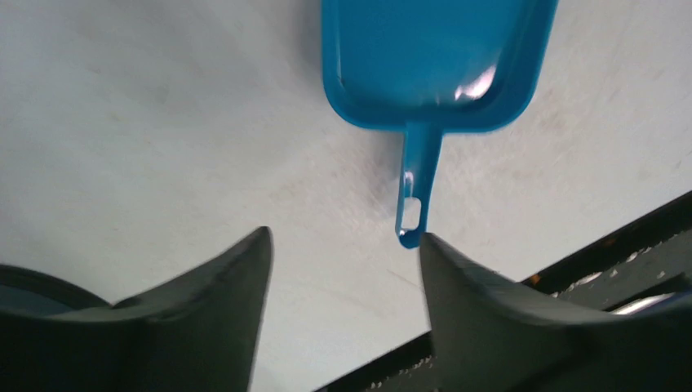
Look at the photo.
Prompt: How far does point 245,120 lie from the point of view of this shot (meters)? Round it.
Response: Roughly 0.21 m.

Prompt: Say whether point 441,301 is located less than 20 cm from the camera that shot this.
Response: yep

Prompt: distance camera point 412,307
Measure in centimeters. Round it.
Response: Somewhere near 28 cm.

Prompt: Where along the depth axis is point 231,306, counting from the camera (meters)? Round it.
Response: The camera is 0.10 m from point 231,306.

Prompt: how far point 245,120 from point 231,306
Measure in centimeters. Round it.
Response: It comes to 14 cm.

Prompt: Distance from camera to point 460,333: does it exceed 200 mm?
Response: nope

